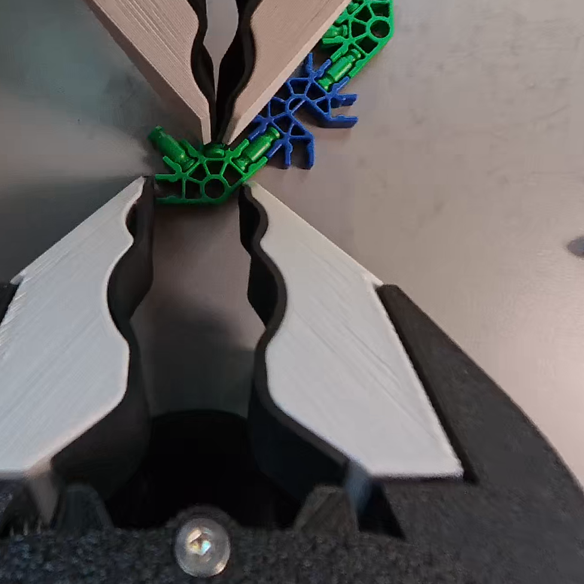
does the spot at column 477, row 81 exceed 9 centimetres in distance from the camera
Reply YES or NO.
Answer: YES.
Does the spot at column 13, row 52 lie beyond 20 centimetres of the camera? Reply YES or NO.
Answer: NO.
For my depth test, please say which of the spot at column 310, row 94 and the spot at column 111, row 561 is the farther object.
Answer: The spot at column 310, row 94.
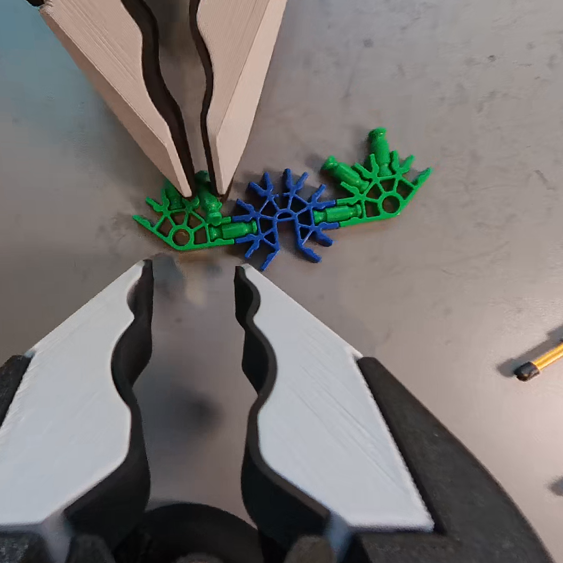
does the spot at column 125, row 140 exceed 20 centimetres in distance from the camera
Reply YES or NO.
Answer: NO.
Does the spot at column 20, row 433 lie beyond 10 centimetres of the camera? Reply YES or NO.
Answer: NO.
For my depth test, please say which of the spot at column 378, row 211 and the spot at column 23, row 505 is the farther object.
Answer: The spot at column 378, row 211.
